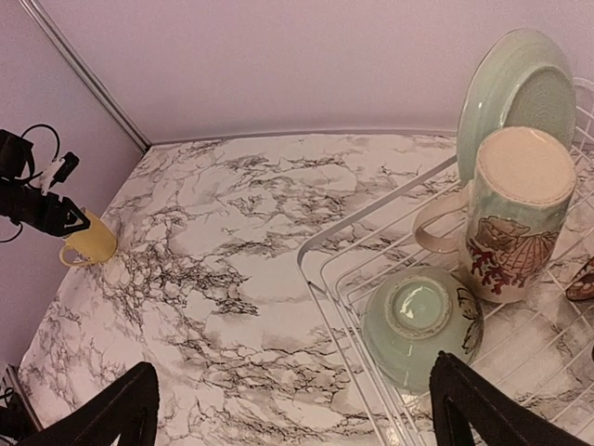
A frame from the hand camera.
**Question:** Which is at a greater distance from the camera, the dish rack at <320, 242> or the upturned pale-green bowl at <419, 330>?
**Answer:** the dish rack

**Question:** Which object has the greater depth, the point at <430, 428> or the upturned cream printed mug at <515, 223>?
**Answer:** the point at <430, 428>

**Question:** dist the dish rack at <320, 242> to the upturned pale-green bowl at <419, 330>?
**Answer:** around 0.204 m

**Question:** Compute the norm of the vector from the upturned cream printed mug at <515, 223> to the pale-green plate at <519, 94>.
**Answer:** around 0.121 m

